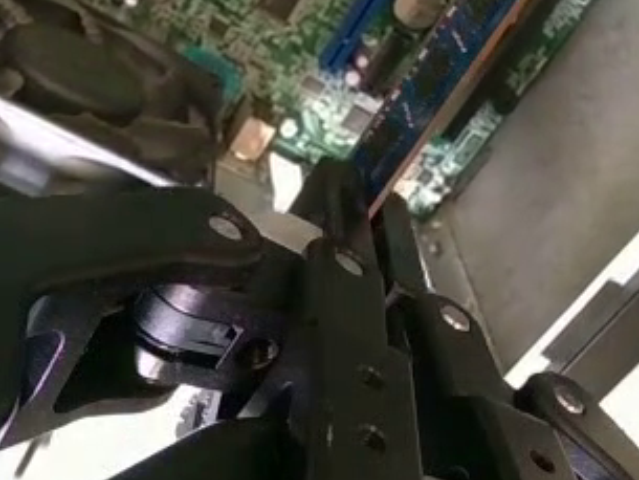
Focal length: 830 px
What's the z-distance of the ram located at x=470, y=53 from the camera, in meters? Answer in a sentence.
From the lens, the ram located at x=470, y=53 is about 0.149 m away.

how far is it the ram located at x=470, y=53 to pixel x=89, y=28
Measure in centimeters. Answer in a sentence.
As the crow flies, the ram located at x=470, y=53 to pixel x=89, y=28 is 16.0 cm.

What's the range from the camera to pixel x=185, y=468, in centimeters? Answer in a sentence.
Pixel x=185, y=468 sits 7.8 cm from the camera.

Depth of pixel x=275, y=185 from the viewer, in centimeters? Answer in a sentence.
The camera is separated from pixel x=275, y=185 by 34.1 cm.

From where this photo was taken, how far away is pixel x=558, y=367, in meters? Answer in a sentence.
The range from the camera to pixel x=558, y=367 is 0.238 m.

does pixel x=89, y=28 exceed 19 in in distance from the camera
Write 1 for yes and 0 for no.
0

